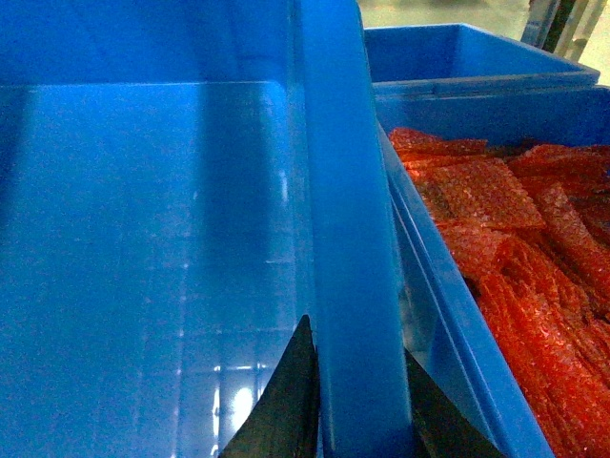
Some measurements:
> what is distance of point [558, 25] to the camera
731 millimetres
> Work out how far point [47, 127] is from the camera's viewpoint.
278 millimetres
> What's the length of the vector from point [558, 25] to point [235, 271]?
839 millimetres
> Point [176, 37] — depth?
280 millimetres
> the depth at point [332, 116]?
84 millimetres
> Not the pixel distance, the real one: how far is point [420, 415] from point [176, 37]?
302 millimetres
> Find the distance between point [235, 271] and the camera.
235 millimetres
